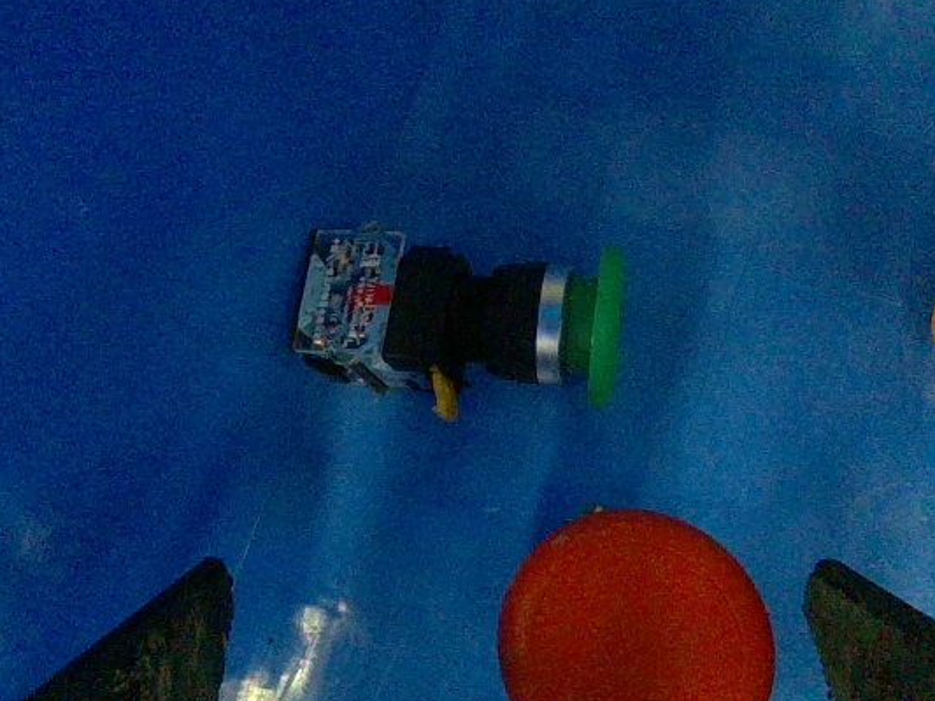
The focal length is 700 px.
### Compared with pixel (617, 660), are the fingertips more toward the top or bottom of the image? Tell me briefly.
The fingertips are closer to the top edge than pixel (617, 660).

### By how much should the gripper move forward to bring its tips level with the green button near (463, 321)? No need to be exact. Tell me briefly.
0.08 metres from the fingertips.

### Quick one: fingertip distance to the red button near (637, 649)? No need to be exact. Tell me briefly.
Around 0.02 metres to the red button near (637, 649).

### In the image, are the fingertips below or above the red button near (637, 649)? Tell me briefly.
The fingertips appear above the red button near (637, 649) in the image.

